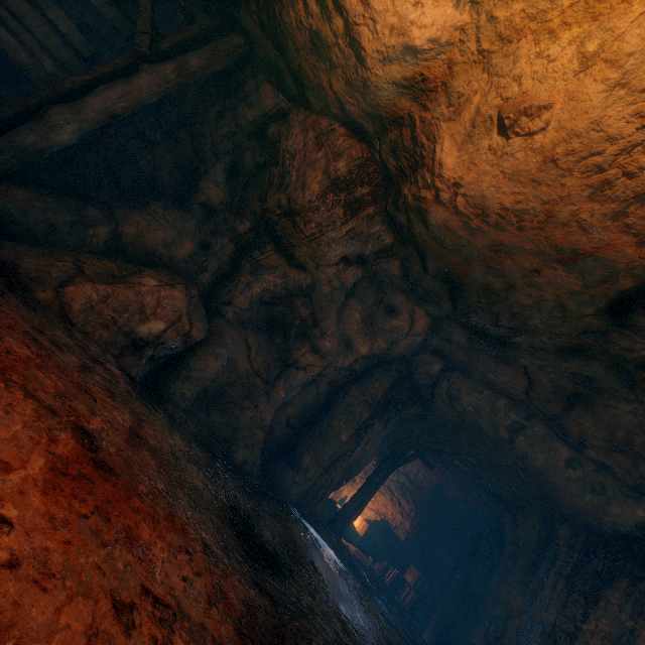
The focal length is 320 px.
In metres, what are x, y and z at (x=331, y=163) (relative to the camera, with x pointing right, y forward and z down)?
(0.14, 5.41, -2.66)

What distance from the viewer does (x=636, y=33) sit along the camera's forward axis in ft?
8.43

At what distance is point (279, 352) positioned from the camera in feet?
23.4

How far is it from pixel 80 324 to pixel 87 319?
0.08 meters

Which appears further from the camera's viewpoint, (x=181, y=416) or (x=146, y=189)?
(x=146, y=189)

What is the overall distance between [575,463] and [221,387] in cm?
762

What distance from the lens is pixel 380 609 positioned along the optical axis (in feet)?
23.0

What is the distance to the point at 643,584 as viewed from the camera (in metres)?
5.77

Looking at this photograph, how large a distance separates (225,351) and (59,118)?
382 cm

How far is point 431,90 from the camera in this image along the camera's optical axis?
154 inches

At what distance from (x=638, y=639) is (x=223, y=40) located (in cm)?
1173

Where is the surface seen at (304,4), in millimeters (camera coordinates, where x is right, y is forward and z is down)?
(-209, 3820, -3767)

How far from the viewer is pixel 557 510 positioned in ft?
25.4

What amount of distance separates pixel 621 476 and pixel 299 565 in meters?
6.66

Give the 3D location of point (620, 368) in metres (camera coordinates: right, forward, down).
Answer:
(4.53, 4.90, 0.70)

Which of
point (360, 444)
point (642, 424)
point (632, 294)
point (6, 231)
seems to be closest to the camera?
point (632, 294)

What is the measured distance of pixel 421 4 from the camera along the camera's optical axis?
3.25 meters

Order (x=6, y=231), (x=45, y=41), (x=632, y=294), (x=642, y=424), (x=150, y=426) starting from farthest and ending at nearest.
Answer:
1. (x=642, y=424)
2. (x=45, y=41)
3. (x=6, y=231)
4. (x=632, y=294)
5. (x=150, y=426)

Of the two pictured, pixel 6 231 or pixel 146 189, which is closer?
pixel 6 231

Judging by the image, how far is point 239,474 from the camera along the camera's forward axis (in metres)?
5.39

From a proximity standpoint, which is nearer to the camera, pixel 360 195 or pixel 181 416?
pixel 181 416

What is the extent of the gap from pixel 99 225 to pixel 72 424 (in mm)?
3856

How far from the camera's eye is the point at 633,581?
5.86 metres
